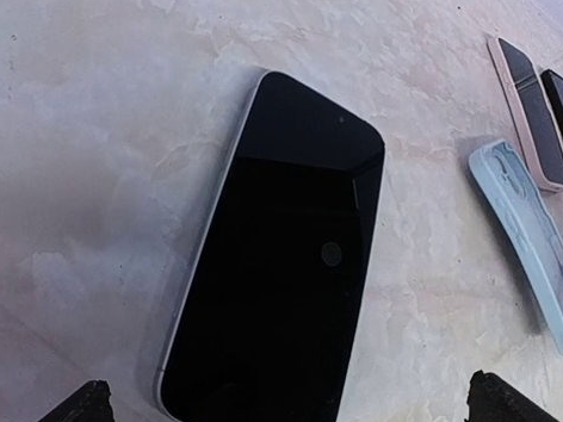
need distance point (228, 349) to the pink-cased phone near (529, 113) Answer: approx. 32.1 centimetres
Tell me which of point (508, 173) and the pink-cased phone near (529, 113) is more distant from the lens. Answer: the pink-cased phone near (529, 113)
For point (462, 367) and point (228, 349), whose distance to the camera is larger? Answer: point (462, 367)
Estimate the camera's range to point (2, 349). Answer: approx. 10.5 centimetres
Give me the range from the camera to point (397, 119). Answer: approx. 22.9 centimetres
How much more distant from the viewpoint is point (427, 217) than point (204, 12)? Answer: approx. 3.8 centimetres
Tell me how far it is between point (204, 12) and point (397, 119). Answer: approx. 12.0 centimetres
